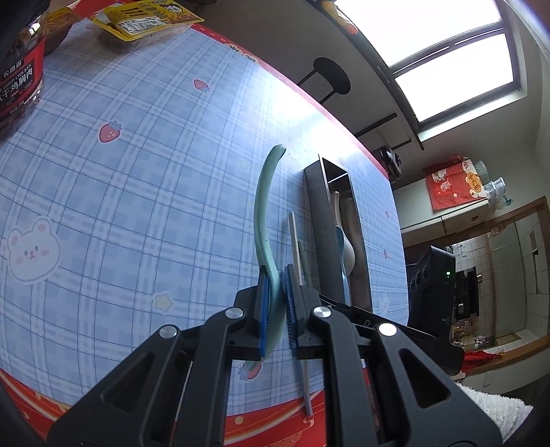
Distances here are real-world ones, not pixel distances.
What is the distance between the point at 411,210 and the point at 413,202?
86 mm

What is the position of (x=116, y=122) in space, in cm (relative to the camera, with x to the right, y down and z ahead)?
(-16.8, -10.5, 15.9)

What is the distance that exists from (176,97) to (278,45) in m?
1.018

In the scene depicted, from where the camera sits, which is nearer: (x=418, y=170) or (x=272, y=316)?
(x=272, y=316)

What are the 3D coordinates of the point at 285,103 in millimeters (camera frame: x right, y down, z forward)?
(22, -244, 390)

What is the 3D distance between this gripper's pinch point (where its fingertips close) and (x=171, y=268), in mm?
102

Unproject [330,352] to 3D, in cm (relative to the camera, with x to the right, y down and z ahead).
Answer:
(1.8, 4.3, 5.8)

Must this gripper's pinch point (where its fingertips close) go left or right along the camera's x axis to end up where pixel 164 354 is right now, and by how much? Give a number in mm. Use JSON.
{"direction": "left", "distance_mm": 36}

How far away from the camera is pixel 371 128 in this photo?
1379mm

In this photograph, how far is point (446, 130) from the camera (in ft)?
4.058

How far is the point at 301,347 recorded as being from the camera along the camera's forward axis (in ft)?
0.211

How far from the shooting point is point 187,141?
0.217 meters

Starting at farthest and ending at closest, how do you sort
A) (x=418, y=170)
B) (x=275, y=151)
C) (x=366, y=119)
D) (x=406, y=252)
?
(x=406, y=252), (x=418, y=170), (x=366, y=119), (x=275, y=151)

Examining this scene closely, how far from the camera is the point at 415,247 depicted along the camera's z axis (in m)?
2.088

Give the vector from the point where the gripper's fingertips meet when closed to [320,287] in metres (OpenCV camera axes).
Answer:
(0.067, 0.063, 0.165)

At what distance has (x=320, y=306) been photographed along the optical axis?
0.081 metres

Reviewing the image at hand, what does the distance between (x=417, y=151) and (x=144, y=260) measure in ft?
6.742

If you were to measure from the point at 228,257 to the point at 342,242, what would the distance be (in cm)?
18.9

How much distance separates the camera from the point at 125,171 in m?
0.161

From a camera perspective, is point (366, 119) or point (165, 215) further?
point (366, 119)

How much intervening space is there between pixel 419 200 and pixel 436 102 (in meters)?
0.921

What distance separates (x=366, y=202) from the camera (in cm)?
50.8

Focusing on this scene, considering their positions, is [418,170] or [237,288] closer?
[237,288]

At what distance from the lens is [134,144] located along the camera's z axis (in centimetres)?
17.2

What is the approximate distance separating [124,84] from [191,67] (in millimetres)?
122

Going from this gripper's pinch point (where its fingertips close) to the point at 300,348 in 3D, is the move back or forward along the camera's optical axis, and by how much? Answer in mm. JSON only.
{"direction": "back", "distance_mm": 66}

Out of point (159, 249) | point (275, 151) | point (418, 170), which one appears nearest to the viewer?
point (275, 151)
